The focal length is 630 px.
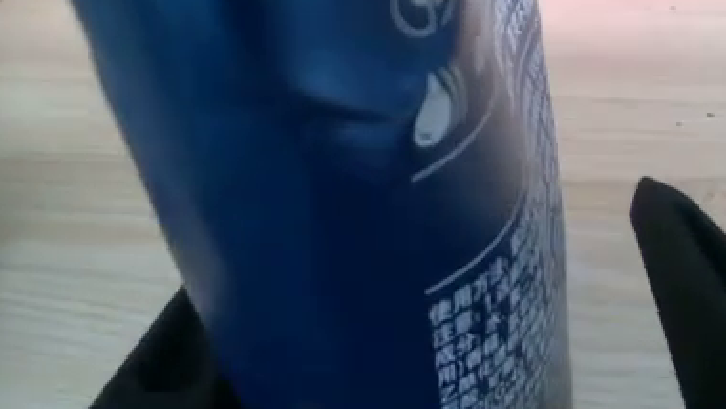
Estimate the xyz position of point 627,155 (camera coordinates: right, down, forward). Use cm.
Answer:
(11.3, -2.1, 25.7)

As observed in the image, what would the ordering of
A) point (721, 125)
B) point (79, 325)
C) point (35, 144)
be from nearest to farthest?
1. point (79, 325)
2. point (721, 125)
3. point (35, 144)

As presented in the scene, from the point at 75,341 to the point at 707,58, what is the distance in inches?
12.34

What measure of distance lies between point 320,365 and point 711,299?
6.1cm

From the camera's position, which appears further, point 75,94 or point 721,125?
point 75,94

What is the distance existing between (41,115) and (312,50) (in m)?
0.345

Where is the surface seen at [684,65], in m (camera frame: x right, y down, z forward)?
(0.165, -0.071, 0.306)

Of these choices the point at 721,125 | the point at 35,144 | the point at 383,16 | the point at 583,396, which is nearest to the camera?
the point at 383,16

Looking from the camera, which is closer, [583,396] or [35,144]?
[583,396]

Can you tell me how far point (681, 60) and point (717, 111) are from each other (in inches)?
1.92

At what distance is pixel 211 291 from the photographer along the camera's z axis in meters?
0.063

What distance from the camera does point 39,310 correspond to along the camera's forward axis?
0.757 feet

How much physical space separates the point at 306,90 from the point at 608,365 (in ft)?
0.535

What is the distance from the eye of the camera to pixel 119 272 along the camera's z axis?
24.2cm

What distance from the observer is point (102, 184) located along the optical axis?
0.951 feet

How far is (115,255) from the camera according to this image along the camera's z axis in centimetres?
24.9

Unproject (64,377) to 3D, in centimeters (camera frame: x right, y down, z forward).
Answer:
(-9.4, 5.5, 20.5)

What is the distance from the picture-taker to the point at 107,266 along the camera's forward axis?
0.244 m

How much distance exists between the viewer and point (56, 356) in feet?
0.698

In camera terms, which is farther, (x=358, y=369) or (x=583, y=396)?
(x=583, y=396)

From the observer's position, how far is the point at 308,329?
0.061m

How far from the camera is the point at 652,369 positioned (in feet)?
0.582

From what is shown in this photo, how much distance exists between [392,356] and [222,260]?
0.062ft
